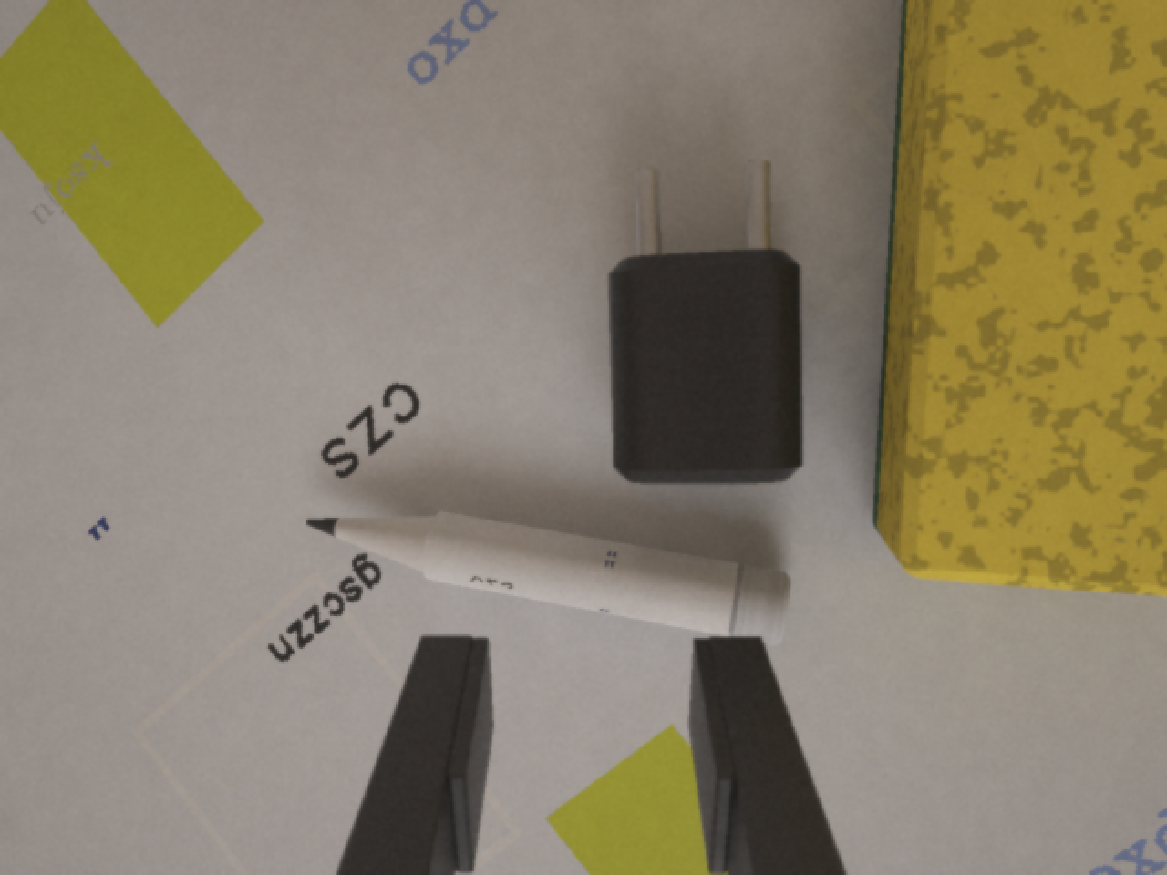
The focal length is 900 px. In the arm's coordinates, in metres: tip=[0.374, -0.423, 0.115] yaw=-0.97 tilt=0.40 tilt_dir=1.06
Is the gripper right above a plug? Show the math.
Plug: at (706, 352)
Spot straight below the gripper: (629, 612)
Offset right in the image ≈ 0.015 m
Offset up in the image ≈ 0.047 m
Image right, in the arm's axes = (cos(yaw), sin(yaw)) = (cos(-0.97), sin(-0.97)) = (0.565, -0.825)
Image up, in the arm's axes = (-sin(yaw), cos(yaw)) = (0.825, 0.565)
Move = offset right × image right + offset up × image up = 0.015 × (0.565, -0.825) + 0.047 × (0.825, 0.565) = (0.047, 0.014) m
Target = tip + move = (0.374, -0.423) + (0.047, 0.014) = (0.421, -0.409) m
Length of the move = √(0.047² + 0.014²) = 0.049 m
Lined up (within 0.02 m)? 0.049 ≥ 0.02, so no
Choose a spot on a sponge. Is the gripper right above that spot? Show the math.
Sponge: at (1027, 298)
Spot straight below the gripper: (629, 612)
Offset right in the image ≈ 0.060 m
Offset up in the image ≈ 0.054 m
Image right, in the arm's axes = (cos(yaw), sin(yaw)) = (cos(-0.97), sin(-0.97)) = (0.565, -0.825)
Image up, in the arm's axes = (-sin(yaw), cos(yaw)) = (0.825, 0.565)
Move = offset right × image right + offset up × image up = 0.060 × (0.565, -0.825) + 0.054 × (0.825, 0.565) = (0.078, -0.019) m
Target = tip + move = (0.374, -0.423) + (0.078, -0.019) = (0.452, -0.442) m
Length of the move = √(0.078² + (-0.019)²) = 0.080 m
Lined up (within 0.02 m)? 0.080 ≥ 0.02, so no
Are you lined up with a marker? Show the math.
Marker: at (578, 571)
Spot straight below the gripper: (629, 612)
Offset right in the image ≈ -0.009 m
Offset up in the image ≈ 0.008 m
Image right, in the arm's axes = (cos(yaw), sin(yaw)) = (cos(-0.97), sin(-0.97)) = (0.565, -0.825)
Image up, in the arm's axes = (-sin(yaw), cos(yaw)) = (0.825, 0.565)
Move = offset right × image right + offset up × image up = -0.009 × (0.565, -0.825) + 0.008 × (0.825, 0.565) = (0.002, 0.012) m
Target = tip + move = (0.374, -0.423) + (0.002, 0.012) = (0.376, -0.411) m
Length of the move = √(0.002² + 0.012²) = 0.012 m
Lined up (within 0.02 m)? 0.012 < 0.02, so yes
